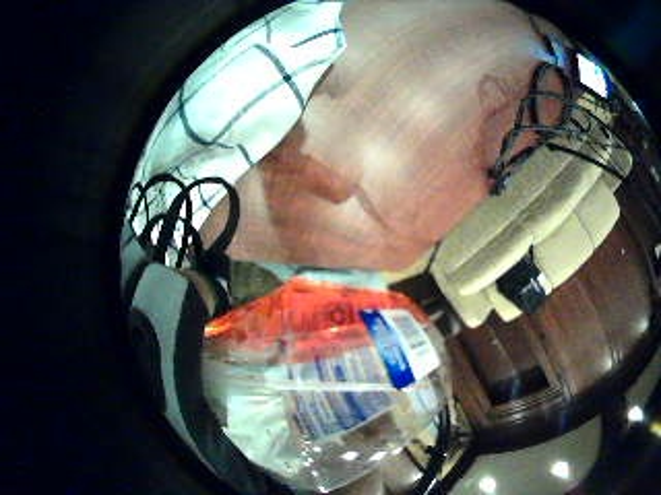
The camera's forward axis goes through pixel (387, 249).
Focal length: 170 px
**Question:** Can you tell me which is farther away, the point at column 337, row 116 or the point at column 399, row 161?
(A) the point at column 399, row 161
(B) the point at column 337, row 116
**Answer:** (A)

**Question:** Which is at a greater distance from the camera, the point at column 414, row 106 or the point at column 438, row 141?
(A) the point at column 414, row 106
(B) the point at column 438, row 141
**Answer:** (B)

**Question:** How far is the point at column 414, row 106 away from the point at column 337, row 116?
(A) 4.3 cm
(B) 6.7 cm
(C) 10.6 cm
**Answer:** (B)

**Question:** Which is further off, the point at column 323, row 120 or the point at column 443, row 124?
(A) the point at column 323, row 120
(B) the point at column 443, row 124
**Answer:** (B)

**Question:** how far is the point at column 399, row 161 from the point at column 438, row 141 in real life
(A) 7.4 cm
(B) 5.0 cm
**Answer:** (B)

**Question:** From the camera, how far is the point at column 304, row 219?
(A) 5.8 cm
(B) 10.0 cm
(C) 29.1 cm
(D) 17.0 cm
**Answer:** (D)

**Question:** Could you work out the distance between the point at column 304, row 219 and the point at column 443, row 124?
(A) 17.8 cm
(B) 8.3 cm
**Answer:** (A)

